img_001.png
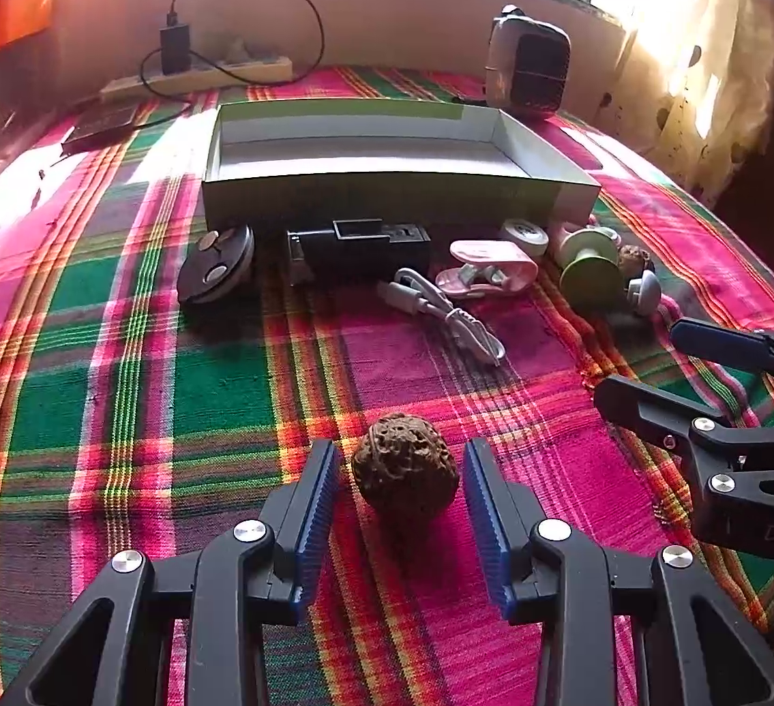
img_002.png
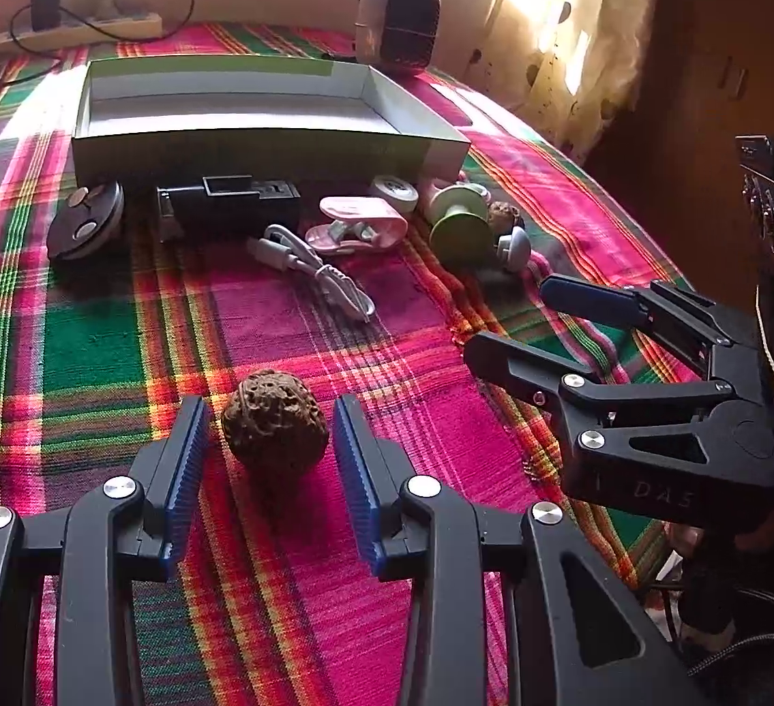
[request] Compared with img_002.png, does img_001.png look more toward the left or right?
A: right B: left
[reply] B
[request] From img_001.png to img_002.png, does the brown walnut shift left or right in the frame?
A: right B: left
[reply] B
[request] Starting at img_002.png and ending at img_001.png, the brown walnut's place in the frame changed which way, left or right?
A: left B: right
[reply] B
